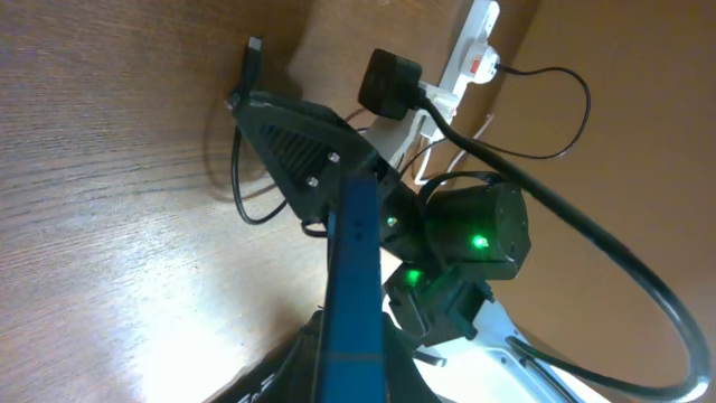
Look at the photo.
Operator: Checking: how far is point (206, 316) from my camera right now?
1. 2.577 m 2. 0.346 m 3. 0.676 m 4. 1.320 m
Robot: 2.
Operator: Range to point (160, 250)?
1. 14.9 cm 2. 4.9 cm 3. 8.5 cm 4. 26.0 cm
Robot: 4.
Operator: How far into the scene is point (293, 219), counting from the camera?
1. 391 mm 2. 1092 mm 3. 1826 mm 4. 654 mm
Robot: 1.
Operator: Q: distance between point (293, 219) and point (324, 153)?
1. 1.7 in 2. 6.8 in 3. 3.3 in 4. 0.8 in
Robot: 2.
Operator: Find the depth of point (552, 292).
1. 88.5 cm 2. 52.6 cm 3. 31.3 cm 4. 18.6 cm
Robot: 1.
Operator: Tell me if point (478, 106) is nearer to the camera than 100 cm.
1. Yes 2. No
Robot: 1.
